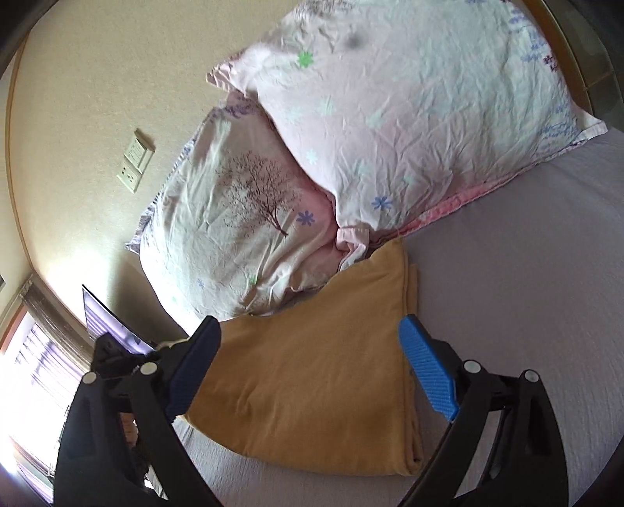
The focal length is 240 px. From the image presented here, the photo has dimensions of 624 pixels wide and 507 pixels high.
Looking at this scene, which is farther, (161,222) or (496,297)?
(161,222)

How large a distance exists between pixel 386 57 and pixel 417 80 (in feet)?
0.124

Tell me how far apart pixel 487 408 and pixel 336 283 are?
10.58 inches

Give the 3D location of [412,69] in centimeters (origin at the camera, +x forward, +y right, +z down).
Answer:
(16.2, 9.5, -17.6)

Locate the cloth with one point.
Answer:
(312, 374)

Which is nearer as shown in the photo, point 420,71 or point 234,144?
point 420,71

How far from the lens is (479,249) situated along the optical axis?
0.205 meters

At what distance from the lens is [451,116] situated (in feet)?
0.579

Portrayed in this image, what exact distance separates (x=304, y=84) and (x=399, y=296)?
25.4 cm

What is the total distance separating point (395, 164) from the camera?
231 millimetres

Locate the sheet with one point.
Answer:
(527, 273)

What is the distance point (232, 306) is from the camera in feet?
1.332

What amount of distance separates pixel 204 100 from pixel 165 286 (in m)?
0.393

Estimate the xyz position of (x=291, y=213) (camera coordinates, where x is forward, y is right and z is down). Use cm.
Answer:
(33.6, -3.0, -5.7)

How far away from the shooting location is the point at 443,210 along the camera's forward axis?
0.271 m

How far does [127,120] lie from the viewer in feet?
1.241

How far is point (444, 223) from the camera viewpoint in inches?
10.57

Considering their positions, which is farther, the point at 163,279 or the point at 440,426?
the point at 163,279

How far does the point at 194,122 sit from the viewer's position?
381 mm
